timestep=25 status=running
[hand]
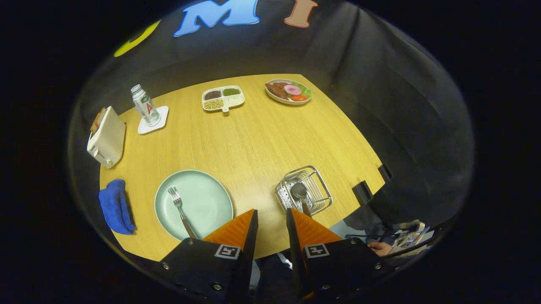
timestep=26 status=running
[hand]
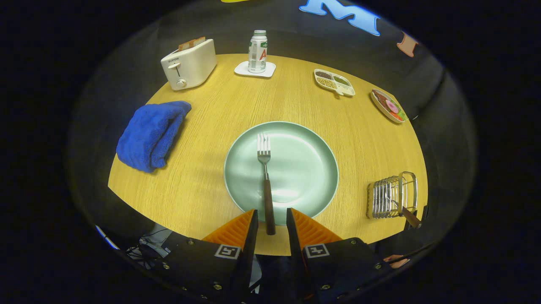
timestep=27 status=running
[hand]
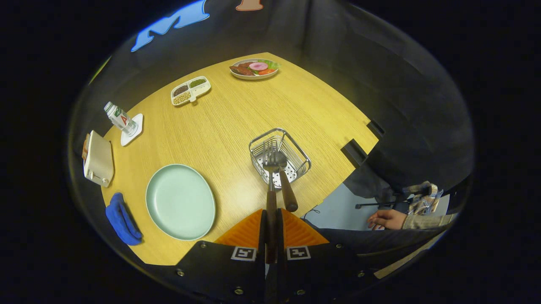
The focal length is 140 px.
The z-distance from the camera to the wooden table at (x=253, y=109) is 38.2 cm.
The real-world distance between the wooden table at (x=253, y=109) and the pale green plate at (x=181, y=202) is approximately 34.8 cm.
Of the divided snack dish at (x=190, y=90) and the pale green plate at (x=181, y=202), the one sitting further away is the divided snack dish.
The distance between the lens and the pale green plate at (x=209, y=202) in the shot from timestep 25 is 26.5 cm.
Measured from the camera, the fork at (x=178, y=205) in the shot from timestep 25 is 23.7 cm away.
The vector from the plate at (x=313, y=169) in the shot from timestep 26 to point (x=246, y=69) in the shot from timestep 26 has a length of 41.1 cm.
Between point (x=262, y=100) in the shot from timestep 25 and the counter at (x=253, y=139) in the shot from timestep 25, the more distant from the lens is point (x=262, y=100) in the shot from timestep 25.
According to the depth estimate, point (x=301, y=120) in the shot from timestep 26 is 31.5 cm from the camera.
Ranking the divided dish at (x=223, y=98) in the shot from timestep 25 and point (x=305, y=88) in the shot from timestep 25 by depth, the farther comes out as point (x=305, y=88) in the shot from timestep 25.
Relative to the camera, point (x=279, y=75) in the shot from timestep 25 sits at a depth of 67.2 cm.
